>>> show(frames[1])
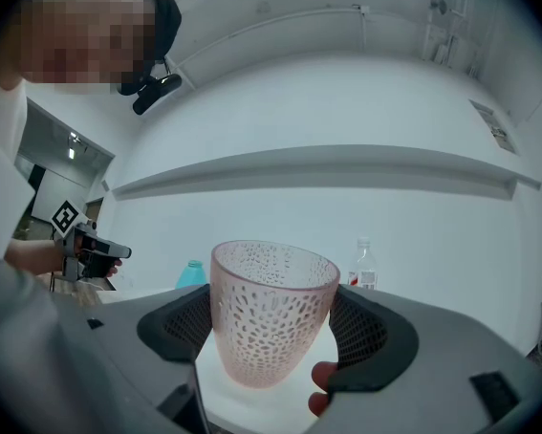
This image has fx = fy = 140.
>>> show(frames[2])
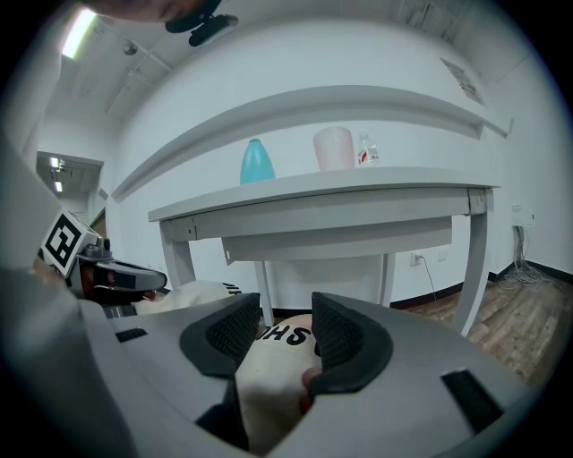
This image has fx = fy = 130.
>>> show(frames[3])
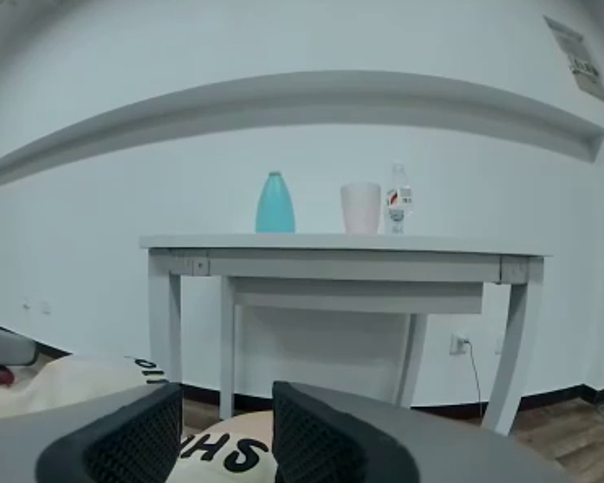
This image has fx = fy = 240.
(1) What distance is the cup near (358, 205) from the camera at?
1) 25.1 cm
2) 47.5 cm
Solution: 2) 47.5 cm
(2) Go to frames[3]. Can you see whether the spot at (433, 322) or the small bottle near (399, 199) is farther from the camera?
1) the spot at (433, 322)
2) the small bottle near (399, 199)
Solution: 1) the spot at (433, 322)
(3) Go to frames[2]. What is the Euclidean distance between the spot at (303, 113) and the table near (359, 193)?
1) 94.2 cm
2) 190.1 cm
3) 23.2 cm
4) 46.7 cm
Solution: 1) 94.2 cm
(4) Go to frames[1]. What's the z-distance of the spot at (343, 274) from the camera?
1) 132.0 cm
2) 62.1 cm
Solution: 2) 62.1 cm
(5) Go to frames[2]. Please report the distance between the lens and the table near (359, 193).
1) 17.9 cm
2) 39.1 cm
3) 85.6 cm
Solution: 1) 17.9 cm
